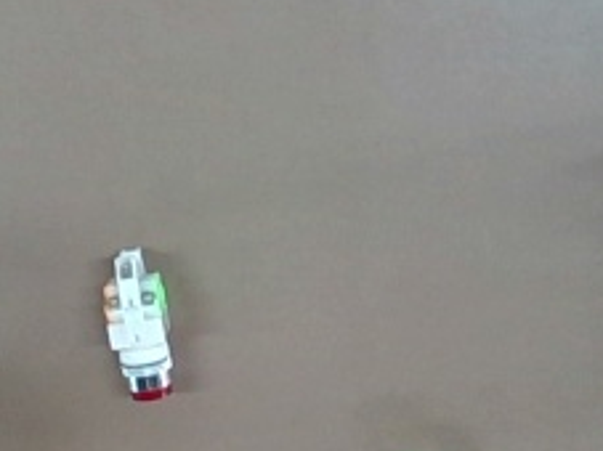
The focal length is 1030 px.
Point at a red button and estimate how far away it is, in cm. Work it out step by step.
Pixel: (139, 332)
Opposite edges: (130, 251), (144, 398)
Apparent span = sqrt((144 - 130)^2 + (398 - 251)^2) = 148 px
True span: about 8.2 cm
Depth = focal length * true span / apparent span = 1030 * 8.2 / 148 = 57.1 cm
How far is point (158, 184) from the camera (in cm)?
58.6
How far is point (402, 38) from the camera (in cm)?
57.2
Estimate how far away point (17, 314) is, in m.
0.598
